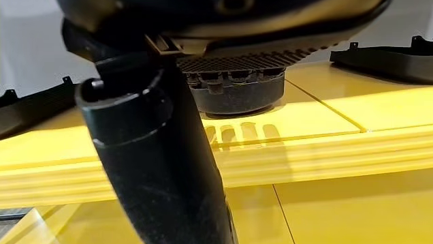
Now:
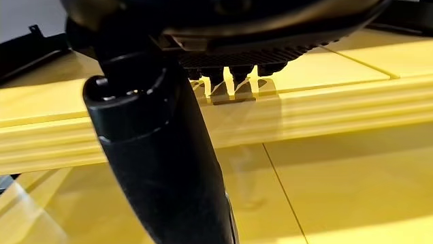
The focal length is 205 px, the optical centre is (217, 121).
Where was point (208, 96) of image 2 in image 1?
hidden
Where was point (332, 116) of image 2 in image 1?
[308, 165]
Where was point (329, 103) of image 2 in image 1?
[303, 153]
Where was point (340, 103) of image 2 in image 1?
[313, 154]
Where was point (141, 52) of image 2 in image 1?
on the gripper
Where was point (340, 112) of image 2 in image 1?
[314, 161]
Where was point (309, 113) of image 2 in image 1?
[285, 162]
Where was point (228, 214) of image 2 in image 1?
on the gripper
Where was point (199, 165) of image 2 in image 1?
on the gripper
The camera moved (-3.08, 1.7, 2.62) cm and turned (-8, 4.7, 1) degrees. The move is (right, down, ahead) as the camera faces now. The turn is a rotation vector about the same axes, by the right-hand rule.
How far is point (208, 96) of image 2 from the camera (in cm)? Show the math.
Same point in image 1: hidden, so can't triangulate
Estimated depth ≈ 17.3 cm
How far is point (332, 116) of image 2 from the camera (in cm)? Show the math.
Same point in image 1: (308, 165)
Lens distortion: small
Without the rotation = (308, 165) rotated by (8, -4.7, -1) degrees = (287, 133)
Disparity in x = 287 − 332 = -45 px
Pixels from centre = 287 − 217 = 70 px
Depth = (focal length × move right − pixels from centre × move ahead) ÷ disparity = (205 × (-3.08) − 70 × 2.62) ÷ (-45) = (-631.4 − 183.4) ÷ (-45) = -814.8 ÷ (-45) = 18.1 cm
